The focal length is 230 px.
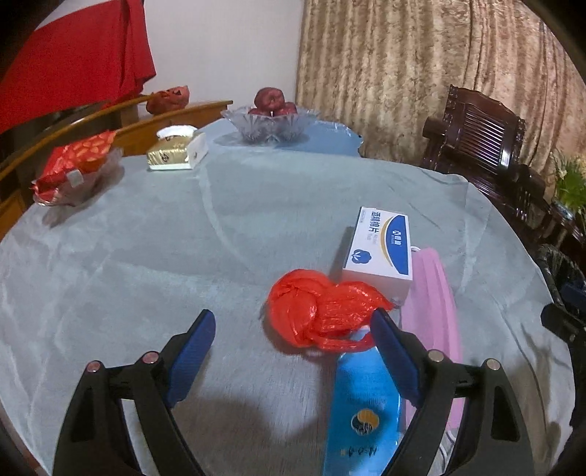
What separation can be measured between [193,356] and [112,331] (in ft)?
0.42

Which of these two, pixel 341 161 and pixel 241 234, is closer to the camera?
pixel 241 234

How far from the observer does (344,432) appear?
10.0 centimetres

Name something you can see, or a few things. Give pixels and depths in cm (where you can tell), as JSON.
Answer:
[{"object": "crumpled red plastic bag", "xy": [322, 311], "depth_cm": 12.8}, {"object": "blue tube", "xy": [362, 410], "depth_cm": 11.0}, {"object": "dish", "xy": [73, 166]}, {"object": "pink face mask", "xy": [436, 307], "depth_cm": 15.9}, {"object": "glass fruit bowl", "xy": [269, 122]}, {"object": "white-and-blue box", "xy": [384, 247], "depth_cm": 18.3}]

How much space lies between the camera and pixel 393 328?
0.09 m

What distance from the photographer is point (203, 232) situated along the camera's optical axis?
243 millimetres

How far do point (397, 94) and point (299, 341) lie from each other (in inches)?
85.69

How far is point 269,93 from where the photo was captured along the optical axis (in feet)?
1.51

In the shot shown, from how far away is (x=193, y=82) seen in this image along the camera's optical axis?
3.762ft

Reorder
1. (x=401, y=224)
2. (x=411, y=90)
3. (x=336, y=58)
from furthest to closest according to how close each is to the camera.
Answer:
(x=336, y=58) > (x=411, y=90) > (x=401, y=224)

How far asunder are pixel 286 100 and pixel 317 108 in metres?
0.34

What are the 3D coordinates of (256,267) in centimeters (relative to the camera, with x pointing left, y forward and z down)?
(3.5, 20.8, 1.7)

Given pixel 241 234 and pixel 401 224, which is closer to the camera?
pixel 401 224

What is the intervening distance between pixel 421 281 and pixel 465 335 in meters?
0.07

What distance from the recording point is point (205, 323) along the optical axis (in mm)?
100

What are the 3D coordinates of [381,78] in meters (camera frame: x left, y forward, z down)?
(-0.794, 1.469, -1.540)

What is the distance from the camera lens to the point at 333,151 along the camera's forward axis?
51.6 centimetres

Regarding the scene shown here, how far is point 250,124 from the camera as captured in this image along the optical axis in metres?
0.47
